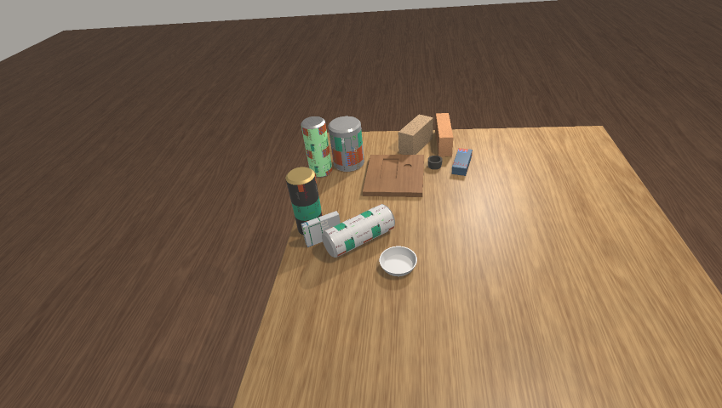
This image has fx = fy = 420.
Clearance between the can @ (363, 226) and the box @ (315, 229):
0.8 centimetres
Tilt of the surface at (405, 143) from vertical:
0 deg
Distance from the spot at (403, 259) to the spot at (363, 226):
9.4 centimetres
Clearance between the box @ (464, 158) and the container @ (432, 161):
2.6 centimetres
